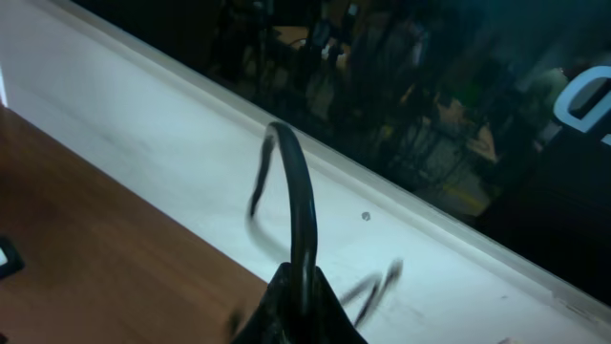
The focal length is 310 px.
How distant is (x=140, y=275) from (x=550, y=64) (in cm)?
84.2

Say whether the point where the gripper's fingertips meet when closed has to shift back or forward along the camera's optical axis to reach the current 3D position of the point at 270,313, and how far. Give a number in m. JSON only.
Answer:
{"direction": "back", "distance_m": 0.030}

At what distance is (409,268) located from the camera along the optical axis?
0.60 metres

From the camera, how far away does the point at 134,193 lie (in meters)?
0.85

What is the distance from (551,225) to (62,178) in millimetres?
1087

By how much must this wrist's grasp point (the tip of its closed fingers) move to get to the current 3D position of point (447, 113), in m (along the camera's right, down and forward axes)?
(0.242, -0.131, 0.422)

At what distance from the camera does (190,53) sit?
0.68 metres

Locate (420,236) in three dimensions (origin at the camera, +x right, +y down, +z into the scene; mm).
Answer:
(214, 120, 563)

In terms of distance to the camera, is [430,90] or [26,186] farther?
[26,186]

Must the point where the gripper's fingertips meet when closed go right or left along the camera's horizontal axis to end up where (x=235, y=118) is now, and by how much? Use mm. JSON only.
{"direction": "left", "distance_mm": 135}

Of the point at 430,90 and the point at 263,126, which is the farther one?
the point at 263,126

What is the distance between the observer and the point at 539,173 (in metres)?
0.49

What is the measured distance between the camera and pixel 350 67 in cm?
55.5

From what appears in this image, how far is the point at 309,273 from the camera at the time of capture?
0.08 metres

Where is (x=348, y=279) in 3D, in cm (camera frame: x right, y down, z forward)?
(9.9, 23.6, 67.1)

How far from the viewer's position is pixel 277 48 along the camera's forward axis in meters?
0.60

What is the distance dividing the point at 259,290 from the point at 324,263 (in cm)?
19.6

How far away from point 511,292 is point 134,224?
2.719 ft

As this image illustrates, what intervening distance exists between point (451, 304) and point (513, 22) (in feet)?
1.62

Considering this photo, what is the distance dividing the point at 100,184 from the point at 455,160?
0.87 metres

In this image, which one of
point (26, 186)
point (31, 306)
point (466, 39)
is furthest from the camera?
point (26, 186)

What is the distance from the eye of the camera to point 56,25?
69.7 centimetres

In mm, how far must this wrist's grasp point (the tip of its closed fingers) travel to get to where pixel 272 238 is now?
633

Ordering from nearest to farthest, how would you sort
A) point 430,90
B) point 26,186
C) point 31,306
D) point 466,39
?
point 466,39
point 430,90
point 31,306
point 26,186

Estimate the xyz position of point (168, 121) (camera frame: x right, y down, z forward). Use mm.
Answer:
(-299, -108, 687)

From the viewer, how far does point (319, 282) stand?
0.08 metres

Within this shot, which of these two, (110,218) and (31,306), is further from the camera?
(110,218)
